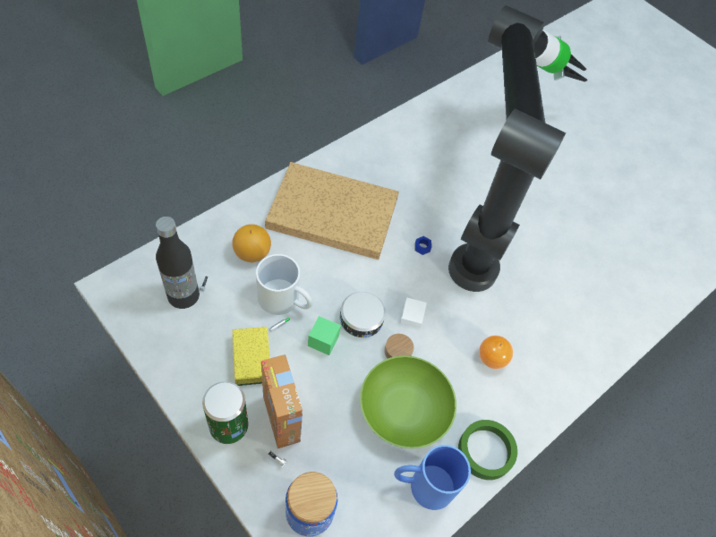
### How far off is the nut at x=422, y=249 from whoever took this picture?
About 4.4 ft.

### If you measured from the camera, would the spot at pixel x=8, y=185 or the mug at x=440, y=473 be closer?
The mug at x=440, y=473.

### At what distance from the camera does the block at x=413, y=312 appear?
About 4.2 ft.

